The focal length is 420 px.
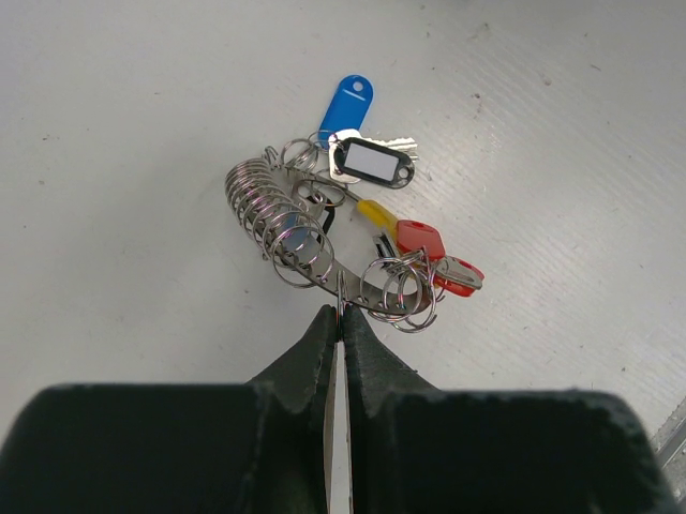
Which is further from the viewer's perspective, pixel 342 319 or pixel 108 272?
pixel 108 272

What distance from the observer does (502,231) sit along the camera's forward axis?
25.3 centimetres

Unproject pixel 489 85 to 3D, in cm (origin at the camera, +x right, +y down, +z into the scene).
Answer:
(8.8, -10.6, 25.2)

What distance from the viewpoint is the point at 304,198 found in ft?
0.823

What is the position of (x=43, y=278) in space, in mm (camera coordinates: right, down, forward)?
(-187, 11, 259)

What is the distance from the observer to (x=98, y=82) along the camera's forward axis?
0.839 ft

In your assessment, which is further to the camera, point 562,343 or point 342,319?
point 562,343

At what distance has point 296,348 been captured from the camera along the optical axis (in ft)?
0.331

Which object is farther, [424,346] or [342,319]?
[424,346]

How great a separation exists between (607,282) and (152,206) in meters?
0.281

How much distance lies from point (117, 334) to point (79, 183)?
9.6 cm

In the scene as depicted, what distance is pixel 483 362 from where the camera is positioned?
0.255 meters

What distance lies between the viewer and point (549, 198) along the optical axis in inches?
9.93

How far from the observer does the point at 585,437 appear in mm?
32

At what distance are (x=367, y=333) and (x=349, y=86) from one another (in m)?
0.188

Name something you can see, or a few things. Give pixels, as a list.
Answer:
- keyring [280, 221]

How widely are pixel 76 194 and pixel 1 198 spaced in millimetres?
48

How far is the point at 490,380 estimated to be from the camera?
0.255m
